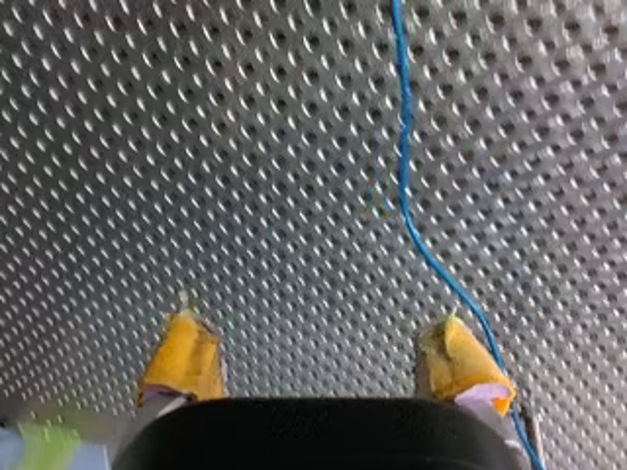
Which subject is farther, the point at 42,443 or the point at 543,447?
the point at 42,443

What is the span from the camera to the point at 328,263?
1.463ft

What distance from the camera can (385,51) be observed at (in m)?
0.35

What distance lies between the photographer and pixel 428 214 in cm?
40.6

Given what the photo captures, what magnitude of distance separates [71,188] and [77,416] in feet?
0.97

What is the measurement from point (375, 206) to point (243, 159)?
96mm

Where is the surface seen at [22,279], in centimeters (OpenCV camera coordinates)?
(-25.0, 3.8, 50.7)

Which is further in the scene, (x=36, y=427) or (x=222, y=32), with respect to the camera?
(x=36, y=427)

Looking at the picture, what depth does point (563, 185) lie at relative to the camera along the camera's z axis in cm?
37.8

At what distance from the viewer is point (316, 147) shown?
388mm

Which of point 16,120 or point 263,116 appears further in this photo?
point 16,120

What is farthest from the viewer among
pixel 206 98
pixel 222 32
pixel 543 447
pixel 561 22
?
pixel 543 447

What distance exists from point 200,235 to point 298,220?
0.08 m

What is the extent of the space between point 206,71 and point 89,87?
8.2 centimetres

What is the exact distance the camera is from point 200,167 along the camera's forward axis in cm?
41.1

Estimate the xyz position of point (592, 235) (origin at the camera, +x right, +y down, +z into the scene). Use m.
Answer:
(0.188, 0.001, 0.401)

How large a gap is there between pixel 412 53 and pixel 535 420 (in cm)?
34.0

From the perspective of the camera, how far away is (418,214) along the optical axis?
0.41 metres

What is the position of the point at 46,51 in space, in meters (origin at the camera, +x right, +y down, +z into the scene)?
(-0.169, -0.116, 0.377)

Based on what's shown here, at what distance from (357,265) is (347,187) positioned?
0.07 meters

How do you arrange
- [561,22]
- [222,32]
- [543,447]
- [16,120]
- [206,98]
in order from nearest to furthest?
[561,22] → [222,32] → [206,98] → [16,120] → [543,447]

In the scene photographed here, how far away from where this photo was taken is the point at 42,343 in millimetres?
555

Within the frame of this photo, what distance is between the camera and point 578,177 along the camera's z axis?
37.4cm
